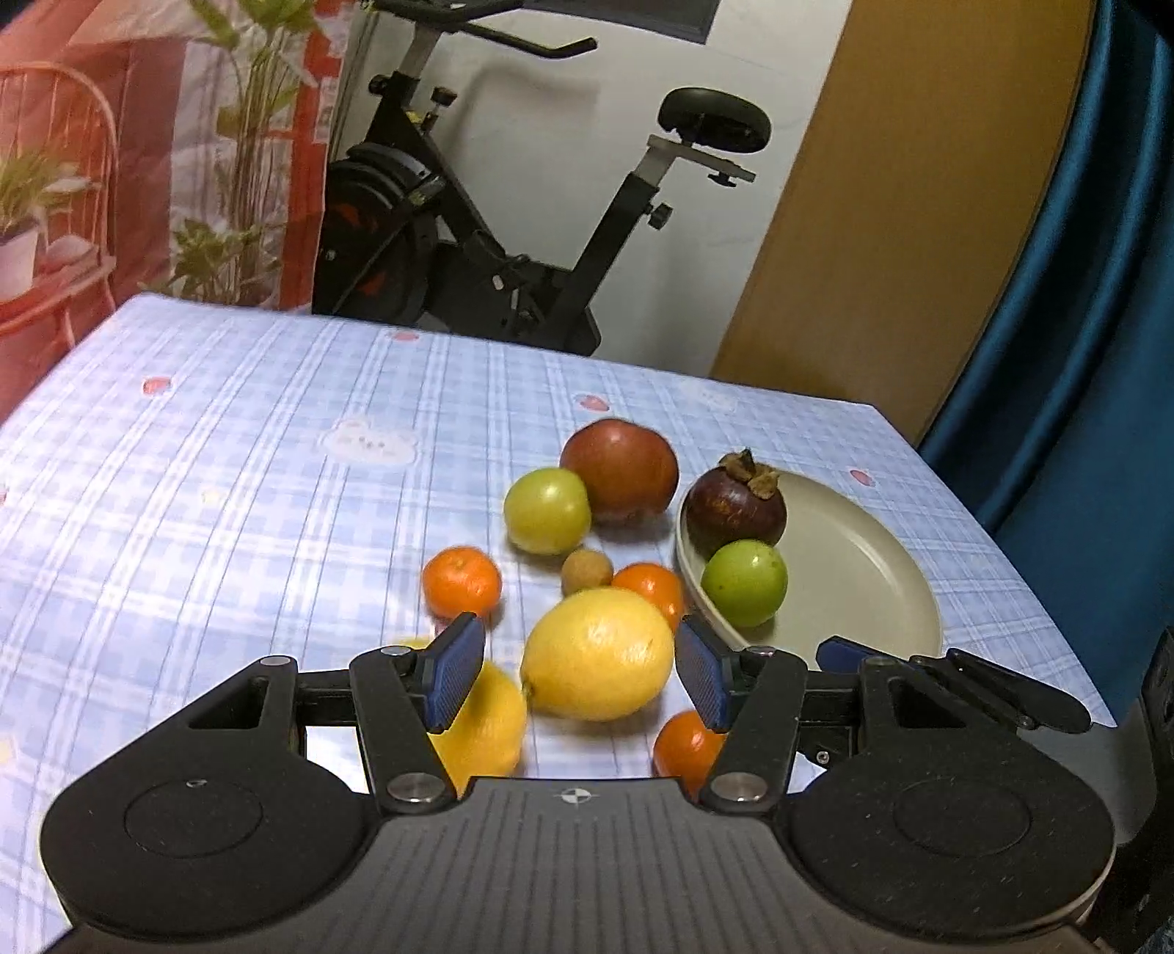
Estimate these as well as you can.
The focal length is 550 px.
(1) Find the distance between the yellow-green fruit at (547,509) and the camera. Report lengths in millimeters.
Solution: 280 mm
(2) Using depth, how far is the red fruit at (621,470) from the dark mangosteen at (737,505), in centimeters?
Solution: 7.0 cm
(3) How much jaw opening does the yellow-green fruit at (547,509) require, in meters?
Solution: 0.045 m
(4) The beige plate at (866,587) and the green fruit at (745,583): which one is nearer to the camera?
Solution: the green fruit
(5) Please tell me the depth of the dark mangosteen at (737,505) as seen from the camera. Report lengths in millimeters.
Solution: 306 mm
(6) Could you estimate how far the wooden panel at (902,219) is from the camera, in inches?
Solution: 21.2 in
